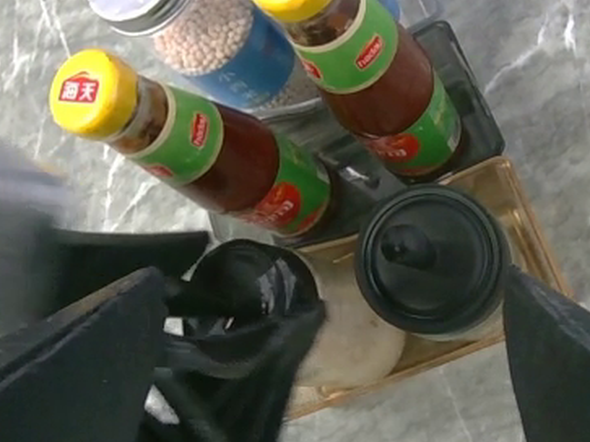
From the fingertips, the distance to the wooden rack at (535, 252) comes to 9 inches.
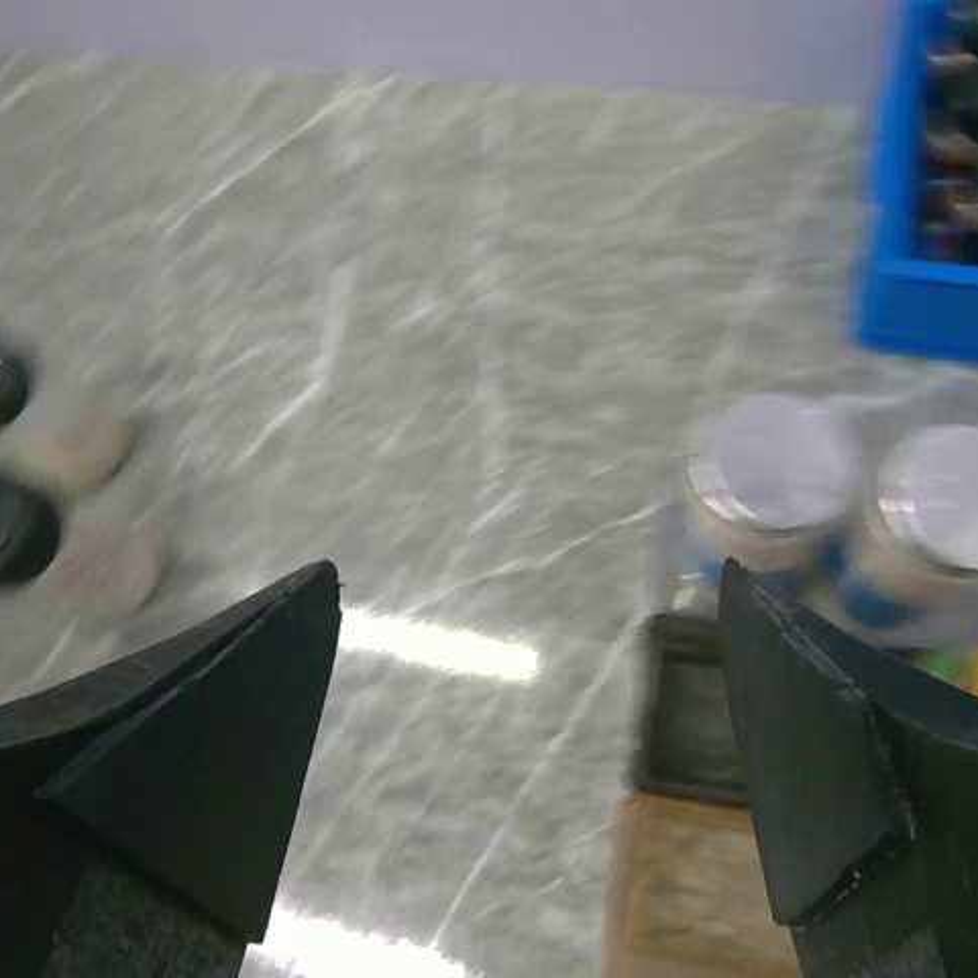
From the fingertips, the distance to the wooden stand at (720, 897) comes to 12 inches.
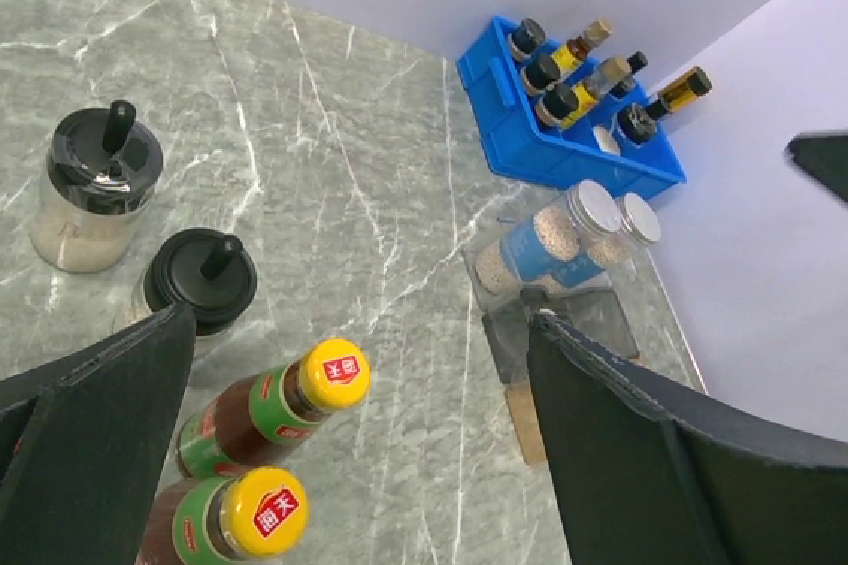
From the fingertips, the distance to the sauce bottles at (269, 408) comes to 6 inches.
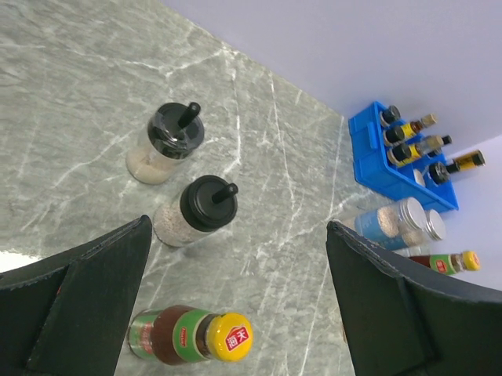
From the fingertips, the distance to the sauce bottle at (192, 337) comes to 5 inches.
